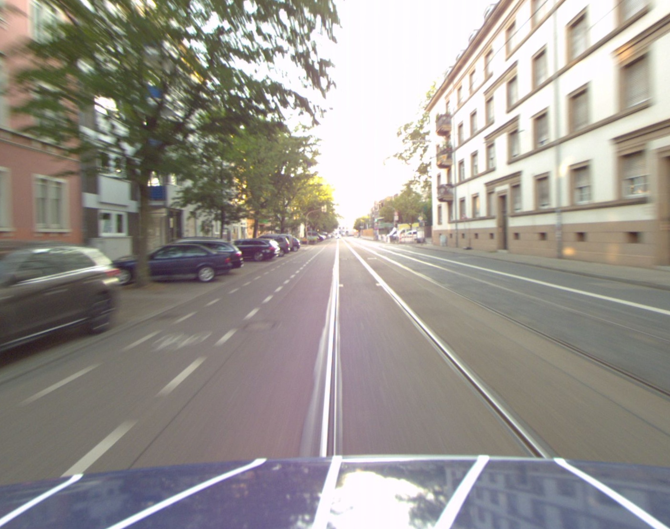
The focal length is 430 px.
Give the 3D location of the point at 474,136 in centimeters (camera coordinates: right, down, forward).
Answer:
(1061, -969, 3199)

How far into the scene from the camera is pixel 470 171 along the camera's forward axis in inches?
1331

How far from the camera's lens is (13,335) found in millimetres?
5519

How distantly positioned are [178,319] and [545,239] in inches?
766

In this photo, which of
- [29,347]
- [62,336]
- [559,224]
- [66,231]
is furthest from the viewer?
[559,224]

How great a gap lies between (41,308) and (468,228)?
3278cm

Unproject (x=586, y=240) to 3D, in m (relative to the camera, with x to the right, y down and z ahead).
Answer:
(10.91, -1.08, 18.58)

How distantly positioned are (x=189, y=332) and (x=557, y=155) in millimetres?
19051

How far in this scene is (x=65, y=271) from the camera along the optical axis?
719 centimetres

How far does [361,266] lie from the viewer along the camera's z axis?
21472 mm

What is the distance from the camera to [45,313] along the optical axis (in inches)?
240

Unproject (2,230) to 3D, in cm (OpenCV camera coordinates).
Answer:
(-1061, -112, 1386)

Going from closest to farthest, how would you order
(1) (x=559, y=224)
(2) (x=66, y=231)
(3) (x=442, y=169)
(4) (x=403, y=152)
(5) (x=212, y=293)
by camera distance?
(5) (x=212, y=293) → (2) (x=66, y=231) → (1) (x=559, y=224) → (3) (x=442, y=169) → (4) (x=403, y=152)

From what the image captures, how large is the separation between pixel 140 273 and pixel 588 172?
17899 mm

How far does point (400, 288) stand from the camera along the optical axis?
12741 mm

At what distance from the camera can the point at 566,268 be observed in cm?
1745

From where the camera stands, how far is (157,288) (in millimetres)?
13778

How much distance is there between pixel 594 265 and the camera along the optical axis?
17.6m

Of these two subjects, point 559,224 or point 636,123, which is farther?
point 559,224

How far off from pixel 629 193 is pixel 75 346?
17.7m

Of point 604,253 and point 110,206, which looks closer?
point 604,253

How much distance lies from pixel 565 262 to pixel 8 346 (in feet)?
66.3

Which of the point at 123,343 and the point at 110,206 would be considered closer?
the point at 123,343
